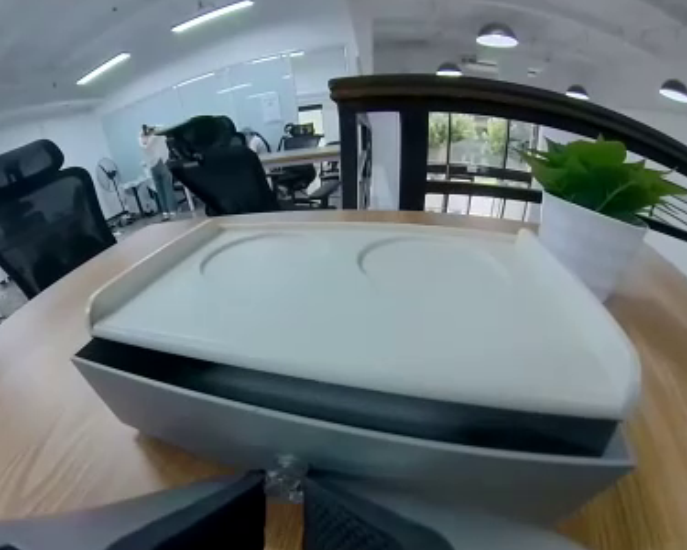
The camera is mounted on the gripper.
I want to know how far point (140, 140) is from the camera. Answer: Looking through the camera, point (140, 140) is about 4.32 m away.
What is the range offset of point (74, 371) behind point (374, 349)? Answer: Along the optical axis, point (74, 371) is offset behind point (374, 349) by 0.06 m.
So how far away from us is point (209, 94) in this picture? Answer: The camera is separated from point (209, 94) by 4.23 m.
Tell me the distance between the camera and point (85, 140). Answer: The camera is separated from point (85, 140) by 3.94 m.
camera distance: point (237, 244) less than point (328, 107)? Yes or no? Answer: yes
Can you measure point (74, 371) to point (374, 349)? Answer: The vector from point (74, 371) to point (374, 349) has a length of 0.26 m.
